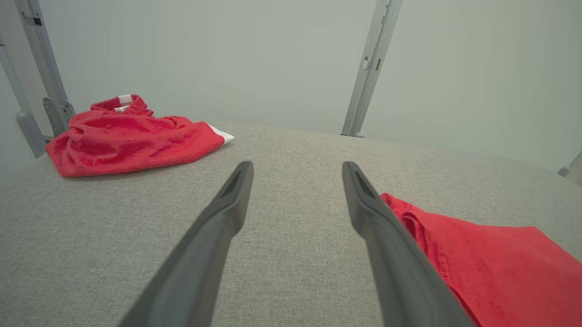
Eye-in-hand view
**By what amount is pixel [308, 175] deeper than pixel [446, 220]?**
approx. 95 millimetres

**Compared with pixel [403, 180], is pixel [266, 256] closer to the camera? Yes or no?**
yes

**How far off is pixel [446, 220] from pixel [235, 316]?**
approx. 213 millimetres

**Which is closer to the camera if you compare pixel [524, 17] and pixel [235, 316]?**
pixel [235, 316]

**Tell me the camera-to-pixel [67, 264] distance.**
approx. 169 millimetres

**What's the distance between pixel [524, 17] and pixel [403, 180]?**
approx. 745 millimetres

